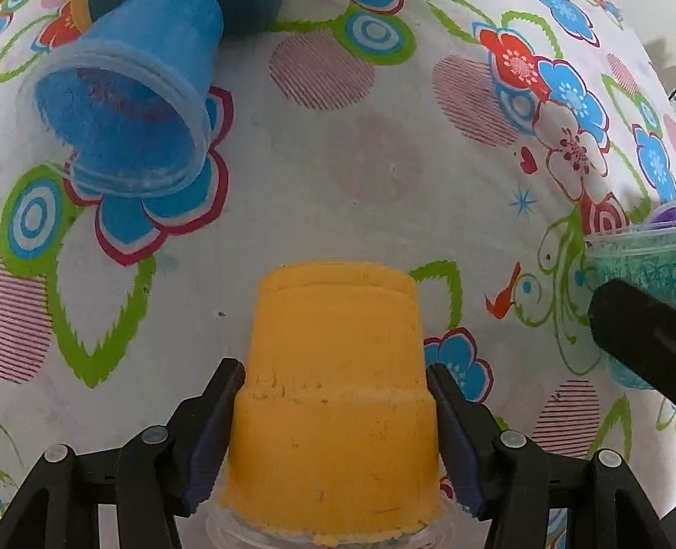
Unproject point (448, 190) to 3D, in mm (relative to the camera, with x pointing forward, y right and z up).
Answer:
(159, 52, 40)

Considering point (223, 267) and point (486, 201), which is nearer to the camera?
point (223, 267)

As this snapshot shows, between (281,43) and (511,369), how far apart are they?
7.95 inches

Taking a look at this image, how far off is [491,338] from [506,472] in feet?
0.31

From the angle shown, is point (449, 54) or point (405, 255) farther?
point (449, 54)

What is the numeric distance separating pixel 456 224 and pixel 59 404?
0.658 feet

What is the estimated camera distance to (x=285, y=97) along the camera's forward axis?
0.15 metres

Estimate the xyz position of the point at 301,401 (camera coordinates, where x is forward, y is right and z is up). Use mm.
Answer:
(80, -9, -30)

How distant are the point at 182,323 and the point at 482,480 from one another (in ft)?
0.39

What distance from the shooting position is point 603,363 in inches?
6.40

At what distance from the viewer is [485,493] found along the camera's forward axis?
0.195 ft

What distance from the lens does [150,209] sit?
0.444 ft

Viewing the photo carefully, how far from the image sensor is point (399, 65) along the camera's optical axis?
167 mm

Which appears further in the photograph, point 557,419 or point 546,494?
point 557,419

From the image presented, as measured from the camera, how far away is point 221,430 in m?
0.08

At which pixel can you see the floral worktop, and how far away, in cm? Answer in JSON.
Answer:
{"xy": [385, 131], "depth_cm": 15.8}

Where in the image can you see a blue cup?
(136, 91)

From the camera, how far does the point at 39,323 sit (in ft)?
0.39

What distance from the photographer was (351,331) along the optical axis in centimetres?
9.1
